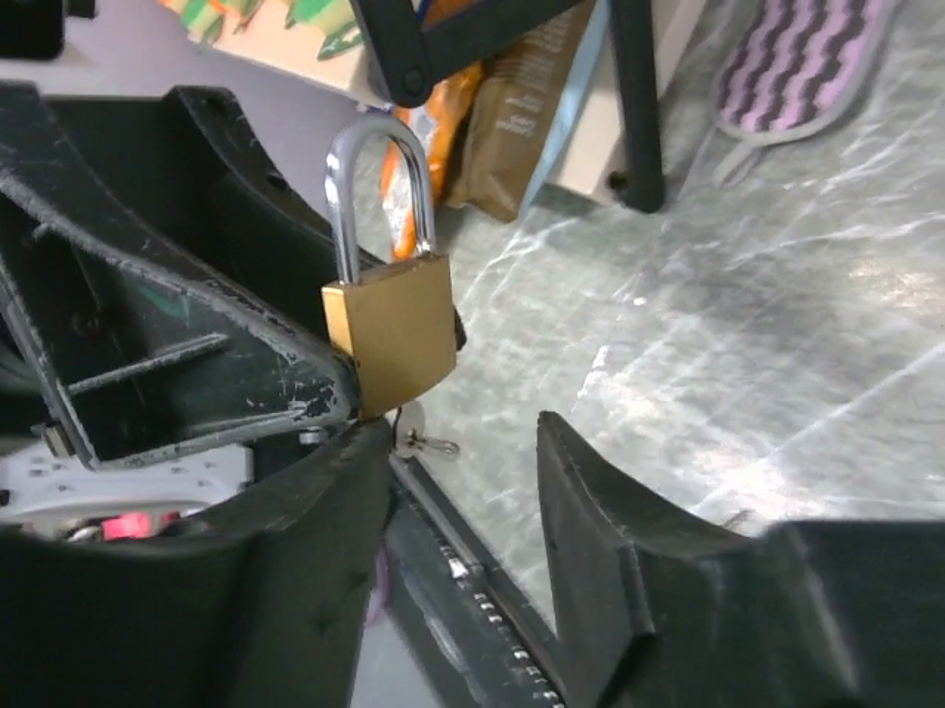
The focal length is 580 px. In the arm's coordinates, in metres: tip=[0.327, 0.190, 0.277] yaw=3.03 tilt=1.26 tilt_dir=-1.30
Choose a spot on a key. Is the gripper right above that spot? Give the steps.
Key: at (411, 441)
Going straight down, the gripper lands at: (462, 422)
Offset right in the image ≈ -0.010 m
Offset up in the image ≈ -0.005 m
Image right, in the arm's axes = (cos(yaw), sin(yaw)) = (cos(3.03), sin(3.03)) = (-0.994, 0.111)
Image up, in the arm's axes = (-sin(yaw), cos(yaw)) = (-0.111, -0.994)
Move = offset right × image right + offset up × image up = -0.010 × (-0.994, 0.111) + (-0.005) × (-0.111, -0.994) = (0.010, 0.004) m
New position = tip + move = (0.327, 0.190) + (0.010, 0.004) = (0.337, 0.194) m
Distance to move = √(0.010² + 0.004²) = 0.011 m
Lined up (within 0.02 m)? 0.011 < 0.02, so yes
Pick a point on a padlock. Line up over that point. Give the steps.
Padlock: at (389, 313)
Going straight down, the gripper lands at: (462, 422)
Offset right in the image ≈ 0.009 m (measured parallel to the ground, though from here the point appears left of the landing spot)
Offset up in the image ≈ 0.022 m
Image right, in the arm's axes = (cos(yaw), sin(yaw)) = (cos(3.03), sin(3.03)) = (-0.994, 0.111)
Image up, in the arm's axes = (-sin(yaw), cos(yaw)) = (-0.111, -0.994)
Move = offset right × image right + offset up × image up = 0.009 × (-0.994, 0.111) + 0.022 × (-0.111, -0.994) = (-0.011, -0.021) m
New position = tip + move = (0.327, 0.190) + (-0.011, -0.021) = (0.316, 0.169) m
Distance to move = √((-0.011)² + (-0.021)²) = 0.024 m
Lined up before moving (within 0.02 m)? 0.024 ≥ 0.02, so no
